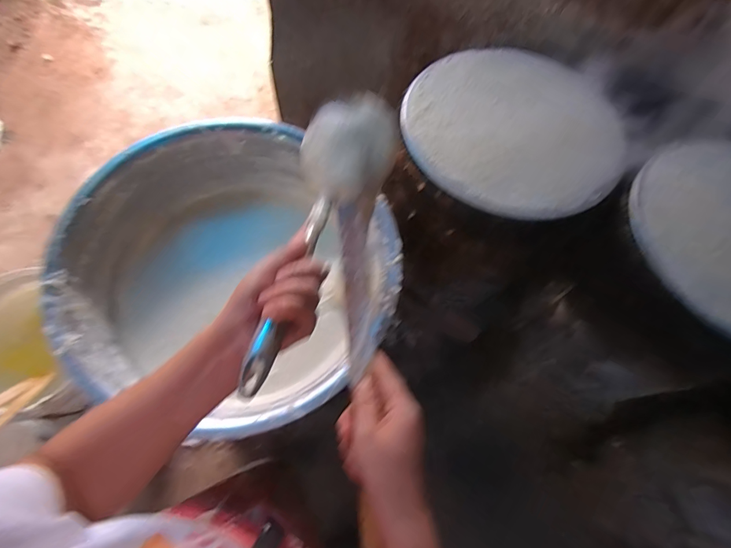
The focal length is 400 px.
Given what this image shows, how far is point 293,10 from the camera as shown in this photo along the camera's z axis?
2.738ft

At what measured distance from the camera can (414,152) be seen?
0.64m

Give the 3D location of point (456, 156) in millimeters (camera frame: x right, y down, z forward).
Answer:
(145, -187, 639)

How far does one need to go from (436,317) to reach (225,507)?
639 millimetres

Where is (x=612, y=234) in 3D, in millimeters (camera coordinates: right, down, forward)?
(404, -64, 656)

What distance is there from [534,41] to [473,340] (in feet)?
2.35

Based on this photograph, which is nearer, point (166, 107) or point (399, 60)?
point (399, 60)

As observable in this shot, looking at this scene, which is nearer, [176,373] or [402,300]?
[176,373]

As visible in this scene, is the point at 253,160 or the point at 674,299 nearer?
the point at 674,299

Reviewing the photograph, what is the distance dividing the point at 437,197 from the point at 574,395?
602mm

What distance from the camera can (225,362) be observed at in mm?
338

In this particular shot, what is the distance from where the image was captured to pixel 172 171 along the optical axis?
2.540 feet

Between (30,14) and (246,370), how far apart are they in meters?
2.73

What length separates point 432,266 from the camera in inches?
33.03

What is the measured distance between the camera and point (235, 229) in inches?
32.58

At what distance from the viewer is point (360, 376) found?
382 mm

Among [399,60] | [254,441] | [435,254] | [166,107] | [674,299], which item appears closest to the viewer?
[674,299]

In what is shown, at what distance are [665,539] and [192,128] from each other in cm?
132.8

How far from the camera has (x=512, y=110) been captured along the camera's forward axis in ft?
2.23

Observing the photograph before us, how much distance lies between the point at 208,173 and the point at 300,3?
0.40 m

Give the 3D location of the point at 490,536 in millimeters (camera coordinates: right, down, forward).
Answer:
(413, 871, 1329)

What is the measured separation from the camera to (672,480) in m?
0.86

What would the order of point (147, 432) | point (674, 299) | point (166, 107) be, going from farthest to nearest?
point (166, 107), point (674, 299), point (147, 432)
